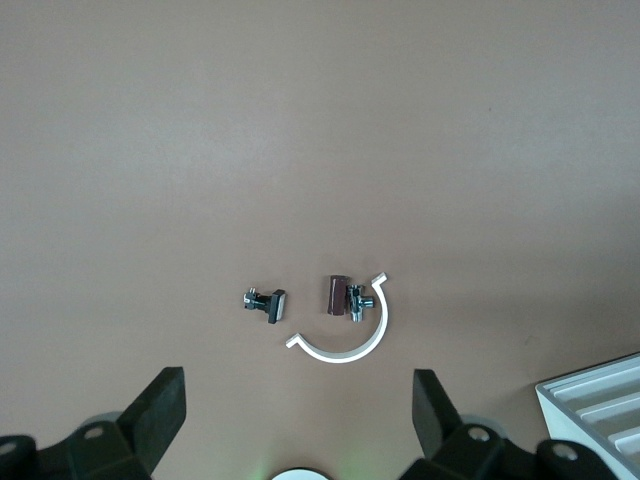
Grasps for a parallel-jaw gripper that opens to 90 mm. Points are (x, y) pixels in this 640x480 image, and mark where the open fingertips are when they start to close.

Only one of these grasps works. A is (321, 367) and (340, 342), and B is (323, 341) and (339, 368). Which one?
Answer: A

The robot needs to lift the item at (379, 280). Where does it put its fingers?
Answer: [[364, 324], [383, 349]]

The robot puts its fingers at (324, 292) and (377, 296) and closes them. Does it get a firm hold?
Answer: No

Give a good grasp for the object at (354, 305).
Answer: [[341, 318], [355, 277]]

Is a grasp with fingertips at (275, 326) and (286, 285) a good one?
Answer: Yes

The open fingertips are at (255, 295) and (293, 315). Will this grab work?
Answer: No

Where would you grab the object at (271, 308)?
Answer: [[239, 296], [289, 310]]

